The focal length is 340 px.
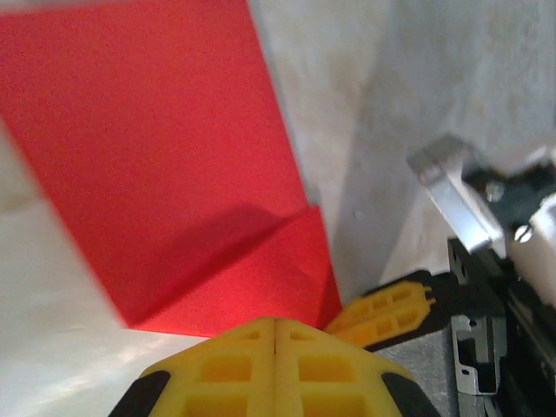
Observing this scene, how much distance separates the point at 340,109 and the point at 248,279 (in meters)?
0.103

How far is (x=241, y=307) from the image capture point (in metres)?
0.149

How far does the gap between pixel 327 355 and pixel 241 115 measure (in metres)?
0.104

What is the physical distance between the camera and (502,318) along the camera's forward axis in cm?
13.3

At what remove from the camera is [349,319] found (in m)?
0.182

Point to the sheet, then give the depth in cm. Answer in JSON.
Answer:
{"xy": [174, 156], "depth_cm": 12.7}

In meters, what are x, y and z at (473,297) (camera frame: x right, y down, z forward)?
(0.086, 0.037, 0.145)

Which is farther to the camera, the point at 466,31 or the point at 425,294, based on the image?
the point at 466,31

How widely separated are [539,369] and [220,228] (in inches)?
5.14

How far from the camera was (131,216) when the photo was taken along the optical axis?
119 mm

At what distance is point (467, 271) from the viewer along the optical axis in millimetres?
162

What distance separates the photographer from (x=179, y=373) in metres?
0.064

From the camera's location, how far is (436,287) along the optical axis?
16.4cm

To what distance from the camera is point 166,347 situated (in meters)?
0.130

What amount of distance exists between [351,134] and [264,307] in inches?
4.13

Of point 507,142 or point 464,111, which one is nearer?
point 464,111

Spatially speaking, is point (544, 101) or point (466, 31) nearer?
point (466, 31)

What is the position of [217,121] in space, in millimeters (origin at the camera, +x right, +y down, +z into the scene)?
(-22, -36, 137)
